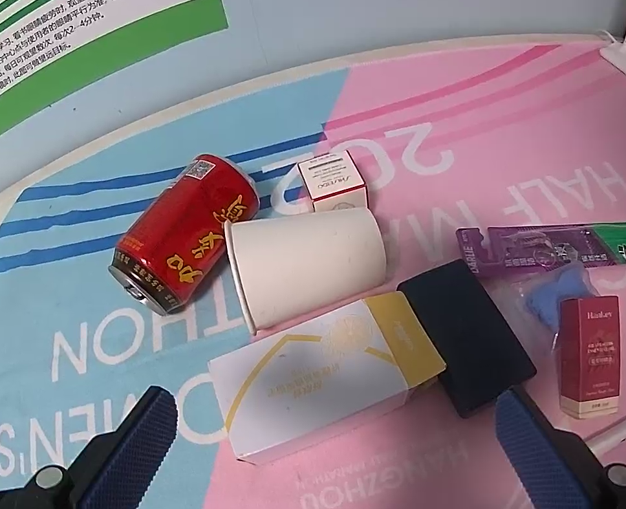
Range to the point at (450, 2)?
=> Approximately 44.5 centimeters.
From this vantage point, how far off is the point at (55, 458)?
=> Depth: 22.1 centimeters.
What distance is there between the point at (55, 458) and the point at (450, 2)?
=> Estimated: 66.1 centimeters.
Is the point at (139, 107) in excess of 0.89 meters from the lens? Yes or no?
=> No.
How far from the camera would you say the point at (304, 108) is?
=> It's roughly 40.7 centimeters from the lens.
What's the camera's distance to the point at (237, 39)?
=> The point at (237, 39) sits about 44.0 centimeters away.
